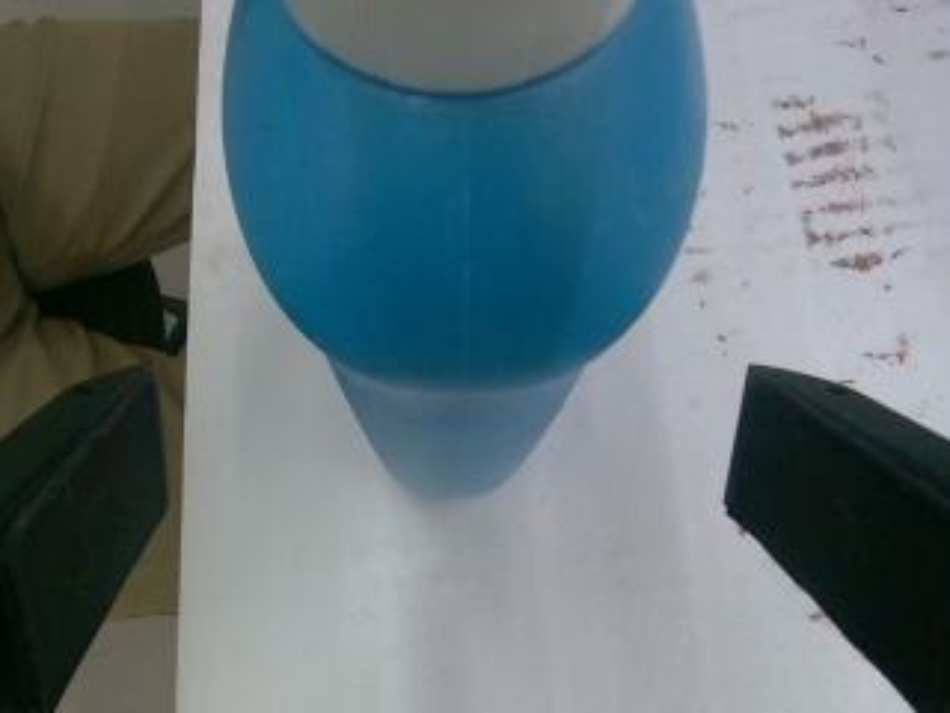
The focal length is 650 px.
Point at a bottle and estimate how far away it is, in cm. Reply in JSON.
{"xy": [464, 224], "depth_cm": 5.6}
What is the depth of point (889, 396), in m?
0.21
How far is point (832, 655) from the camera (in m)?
0.19
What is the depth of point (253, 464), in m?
0.22
